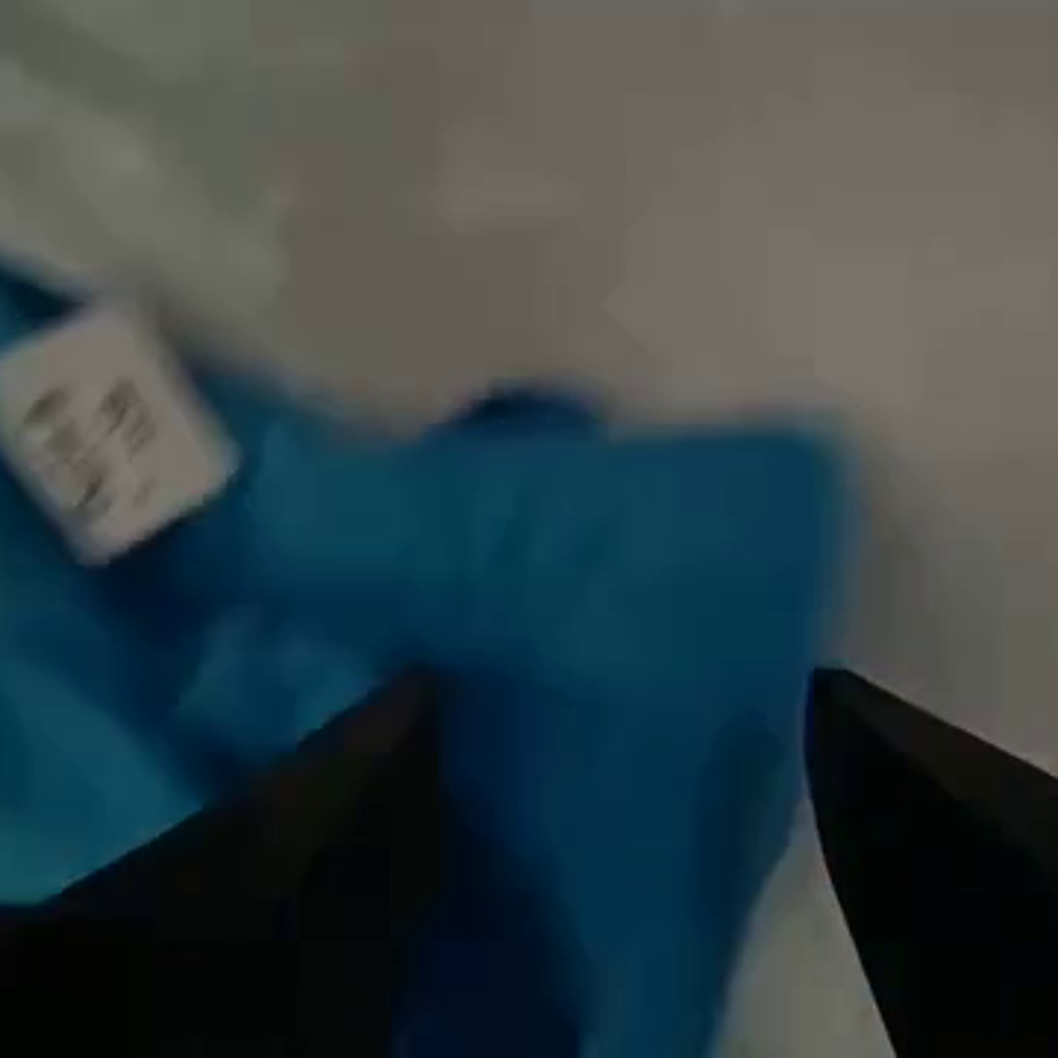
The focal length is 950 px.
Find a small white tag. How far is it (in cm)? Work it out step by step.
Position in the image: (110, 439)
Edges: (41, 335), (167, 523)
Apparent span = √((167 − 41)² + (523 − 335)²) = 226 px
Real span ≈ 5.2 cm
Depth = focal length × real span ÷ apparent span = 950 × 5.2 ÷ 226 = 21.9 cm
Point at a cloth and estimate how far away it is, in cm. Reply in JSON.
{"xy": [574, 562], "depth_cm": 18.4}
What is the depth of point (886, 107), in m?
0.167
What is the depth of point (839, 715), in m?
0.094
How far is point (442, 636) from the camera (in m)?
0.190
